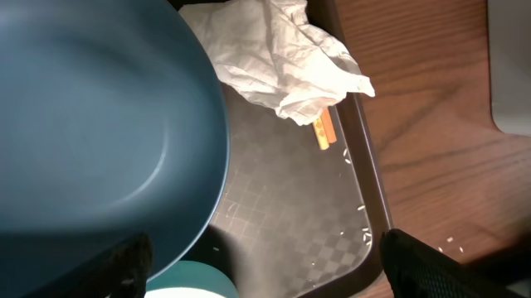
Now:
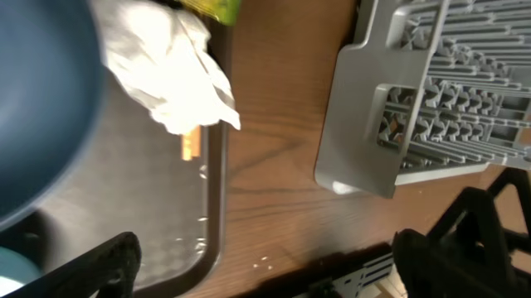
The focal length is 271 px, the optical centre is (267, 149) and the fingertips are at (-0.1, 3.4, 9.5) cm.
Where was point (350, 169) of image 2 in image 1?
out of view
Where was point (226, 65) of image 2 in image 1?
[335, 27]
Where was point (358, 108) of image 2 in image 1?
out of view
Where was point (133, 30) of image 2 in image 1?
[232, 35]
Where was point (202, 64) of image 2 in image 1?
[308, 37]
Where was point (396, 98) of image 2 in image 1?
out of view
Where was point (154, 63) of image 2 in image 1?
[261, 58]
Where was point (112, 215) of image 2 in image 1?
[272, 221]
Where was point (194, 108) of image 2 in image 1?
[316, 89]
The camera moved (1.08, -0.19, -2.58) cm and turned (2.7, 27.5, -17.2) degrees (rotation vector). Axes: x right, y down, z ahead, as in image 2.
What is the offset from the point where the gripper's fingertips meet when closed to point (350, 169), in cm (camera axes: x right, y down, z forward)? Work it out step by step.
Match in image 1: out of view, so can't triangulate
Depth by eye: about 29.9 cm
Right of the camera = (x - centre x) * depth / focal length = (350 - 267) * 29.9 / 271 = 9.2 cm
Down from the camera = (y - centre y) * depth / focal length = (169 - 149) * 29.9 / 271 = 2.2 cm
Offset = (right, down, depth) - fingertips = (9.2, 2.2, 29.9) - (-0.1, 3.4, 9.5) = (9.3, -1.2, 20.4) cm
Between the fingers? no
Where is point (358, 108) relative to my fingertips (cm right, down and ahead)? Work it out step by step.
Match in image 1: out of view, so can't triangulate
Depth by eye: about 28.3 cm
Right of the camera = (x - centre x) * depth / focal length = (358 - 267) * 28.3 / 271 = 9.5 cm
Down from the camera = (y - centre y) * depth / focal length = (108 - 149) * 28.3 / 271 = -4.3 cm
Offset = (right, down, depth) - fingertips = (9.5, -4.3, 28.3) - (-0.1, 3.4, 9.5) = (9.6, -7.7, 18.8) cm
Between the fingers? no
